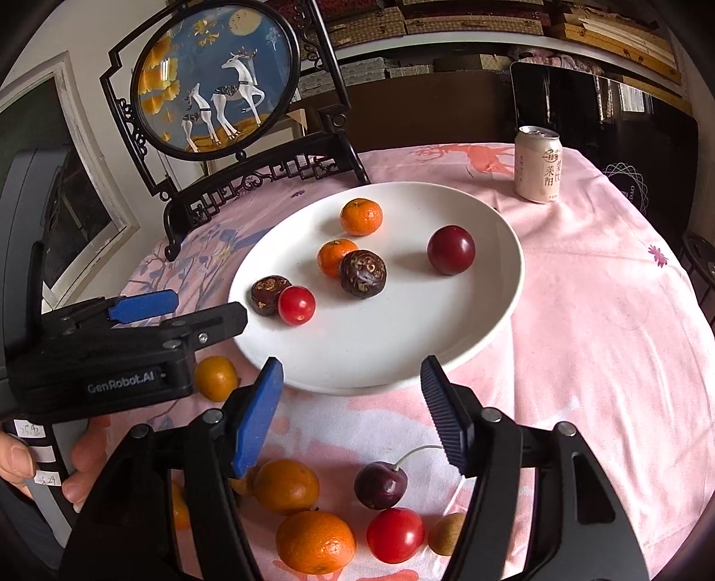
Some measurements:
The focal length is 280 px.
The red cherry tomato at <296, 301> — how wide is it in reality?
About 3.0 cm across.
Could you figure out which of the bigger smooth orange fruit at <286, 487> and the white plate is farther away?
It would be the white plate.
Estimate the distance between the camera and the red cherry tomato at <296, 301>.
I'd say 20.8 cm.
